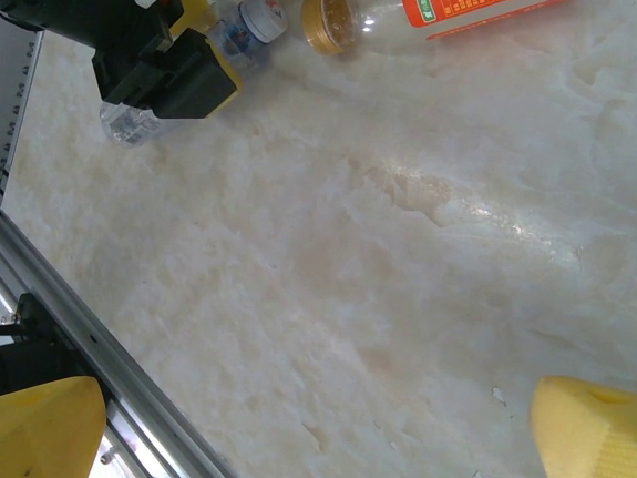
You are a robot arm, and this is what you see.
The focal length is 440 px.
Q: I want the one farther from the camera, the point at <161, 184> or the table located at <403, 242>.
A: The point at <161, 184>.
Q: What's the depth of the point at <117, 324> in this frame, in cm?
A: Roughly 44.9 cm.
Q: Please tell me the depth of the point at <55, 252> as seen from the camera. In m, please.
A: Roughly 0.511 m.
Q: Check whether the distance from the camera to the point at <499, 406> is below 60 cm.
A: Yes.
